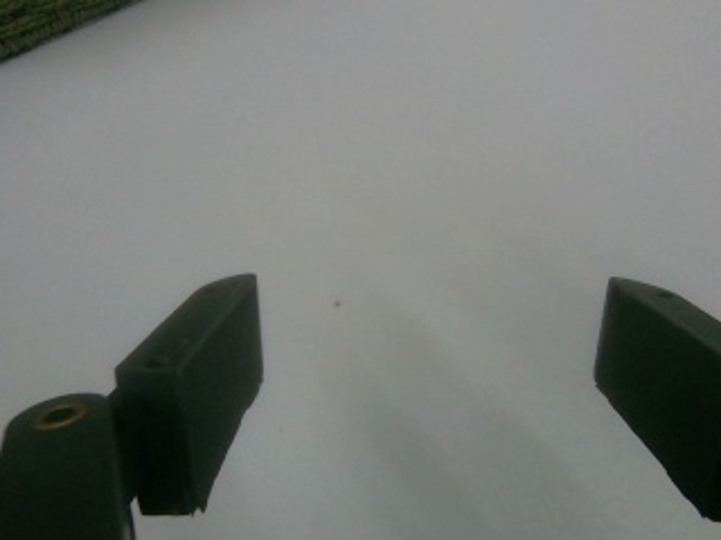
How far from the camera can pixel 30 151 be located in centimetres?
26.0

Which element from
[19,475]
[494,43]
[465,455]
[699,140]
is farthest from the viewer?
[494,43]

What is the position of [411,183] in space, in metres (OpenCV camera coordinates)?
(0.024, -0.041, 0.230)

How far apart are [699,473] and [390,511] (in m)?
0.11

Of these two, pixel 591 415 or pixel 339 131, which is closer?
pixel 591 415

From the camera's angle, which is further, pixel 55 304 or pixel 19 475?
pixel 55 304

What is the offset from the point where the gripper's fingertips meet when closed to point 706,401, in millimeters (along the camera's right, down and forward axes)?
(36, 13, -43)

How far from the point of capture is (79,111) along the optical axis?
0.899ft

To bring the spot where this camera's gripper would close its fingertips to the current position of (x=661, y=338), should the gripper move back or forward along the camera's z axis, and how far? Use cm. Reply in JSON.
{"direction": "back", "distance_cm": 3.4}

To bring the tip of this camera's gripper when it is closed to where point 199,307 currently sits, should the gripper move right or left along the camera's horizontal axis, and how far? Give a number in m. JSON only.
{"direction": "left", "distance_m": 0.043}

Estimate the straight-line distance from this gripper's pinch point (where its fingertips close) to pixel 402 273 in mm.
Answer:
94

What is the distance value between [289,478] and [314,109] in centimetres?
18.2

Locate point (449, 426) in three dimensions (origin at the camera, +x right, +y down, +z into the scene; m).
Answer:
(0.032, 0.056, 0.172)

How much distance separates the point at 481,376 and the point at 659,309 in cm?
10.6

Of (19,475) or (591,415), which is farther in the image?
(591,415)

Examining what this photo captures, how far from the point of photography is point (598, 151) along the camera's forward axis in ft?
0.76

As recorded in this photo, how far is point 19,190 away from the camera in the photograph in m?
0.25

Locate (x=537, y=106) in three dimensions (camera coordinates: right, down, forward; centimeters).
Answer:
(9.3, -8.5, 25.1)

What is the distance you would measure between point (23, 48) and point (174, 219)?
177mm

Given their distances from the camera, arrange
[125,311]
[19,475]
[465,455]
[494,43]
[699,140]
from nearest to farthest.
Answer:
[19,475], [465,455], [125,311], [699,140], [494,43]

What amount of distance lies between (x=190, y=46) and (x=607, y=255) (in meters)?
0.26

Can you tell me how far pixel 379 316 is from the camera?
0.20 metres

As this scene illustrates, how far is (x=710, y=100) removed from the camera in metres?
0.24

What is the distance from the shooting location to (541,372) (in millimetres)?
179

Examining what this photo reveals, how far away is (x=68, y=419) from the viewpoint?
0.07m

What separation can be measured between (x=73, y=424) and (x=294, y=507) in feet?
0.38

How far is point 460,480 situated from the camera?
0.16m
